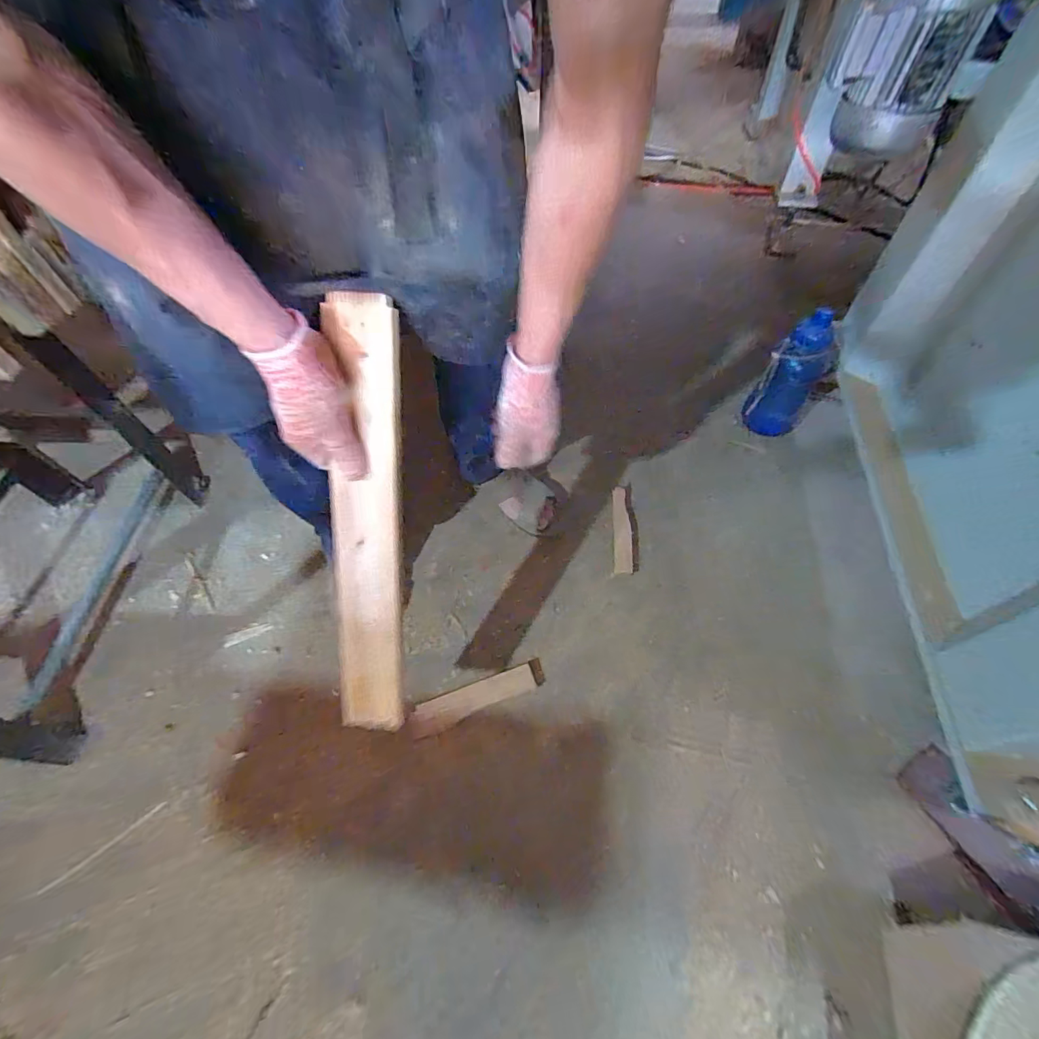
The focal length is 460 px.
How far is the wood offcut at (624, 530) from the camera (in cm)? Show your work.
Endpoints: (622, 486), (626, 575)
True span ≈ 16.5 cm
Apparent span = √((626 - 622)² + (575 - 486)²) = 89 px
Depth = focal length · true span / apparent span = 460 · 16.5 / 89 = 85.3 cm
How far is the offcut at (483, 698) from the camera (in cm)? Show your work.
Endpoints: (408, 726), (542, 669)
True span ≈ 22.2 cm
Apparent span = √((542 - 408)² + (726 - 669)²) = 146 px
Depth = focal length · true span / apparent span = 460 · 22.2 / 146 = 69.9 cm
